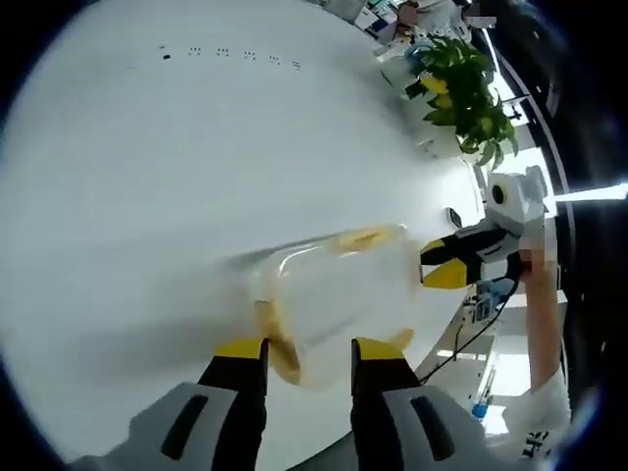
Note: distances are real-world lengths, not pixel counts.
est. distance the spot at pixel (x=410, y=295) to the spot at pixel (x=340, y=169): 24.1 cm
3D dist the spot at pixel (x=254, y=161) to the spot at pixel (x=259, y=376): 18.8 cm
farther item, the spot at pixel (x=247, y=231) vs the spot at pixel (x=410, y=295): the spot at pixel (x=410, y=295)
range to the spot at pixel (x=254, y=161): 19.4 cm
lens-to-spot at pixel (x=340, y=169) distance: 26.0 cm
